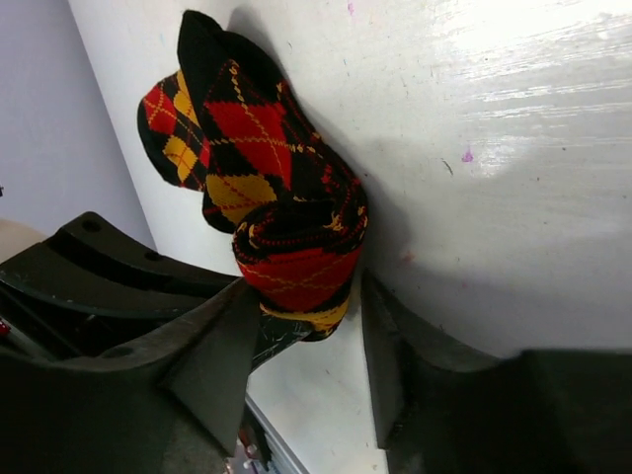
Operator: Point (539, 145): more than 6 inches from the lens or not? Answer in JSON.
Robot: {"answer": false}
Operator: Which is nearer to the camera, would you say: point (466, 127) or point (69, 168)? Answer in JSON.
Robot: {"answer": "point (466, 127)"}
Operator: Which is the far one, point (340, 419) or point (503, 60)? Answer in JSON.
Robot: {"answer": "point (340, 419)"}
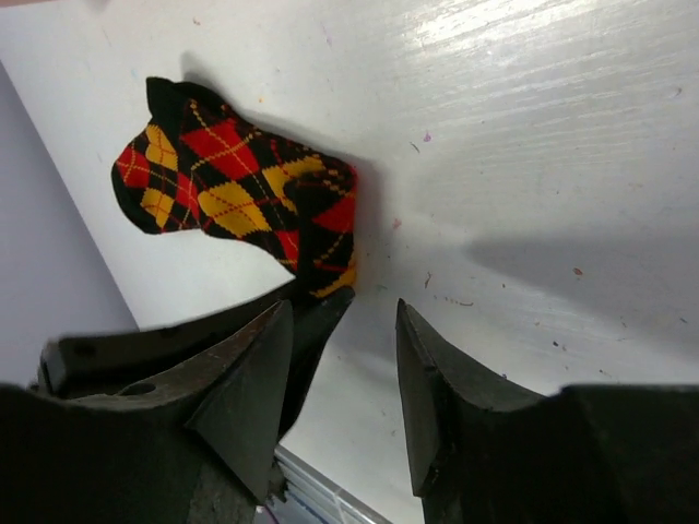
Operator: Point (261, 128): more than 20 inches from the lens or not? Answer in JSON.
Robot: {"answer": false}
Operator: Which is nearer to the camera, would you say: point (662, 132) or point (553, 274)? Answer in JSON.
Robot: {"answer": "point (662, 132)"}
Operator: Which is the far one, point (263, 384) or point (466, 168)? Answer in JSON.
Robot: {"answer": "point (466, 168)"}
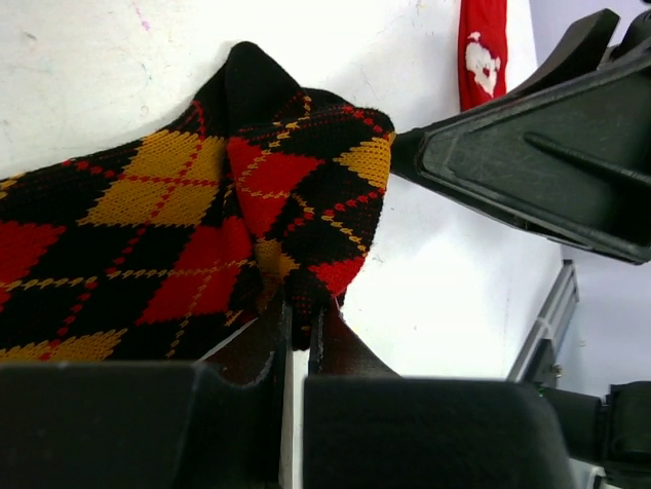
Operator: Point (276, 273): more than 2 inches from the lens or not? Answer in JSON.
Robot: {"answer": true}
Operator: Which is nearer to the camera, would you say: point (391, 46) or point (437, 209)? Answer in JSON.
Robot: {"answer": "point (391, 46)"}
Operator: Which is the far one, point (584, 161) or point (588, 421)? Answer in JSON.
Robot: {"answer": "point (588, 421)"}
